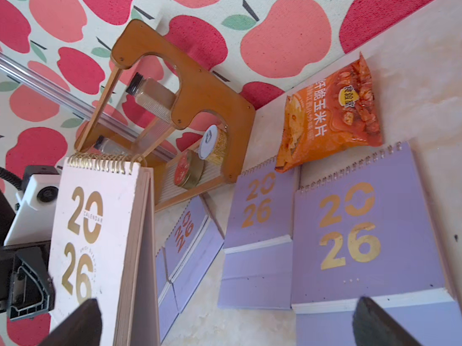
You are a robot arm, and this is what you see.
### Toward which side of the frame must the orange snack packet be moved to get to the peach calendar? Select left or right.
(A) left
(B) right
A

### On screen, must the peach calendar move down or up to reach the orange snack packet?
(A) down
(B) up
B

### Is the orange snack packet farther from the camera than the peach calendar? Select farther if so, closer if not.
(A) farther
(B) closer
A

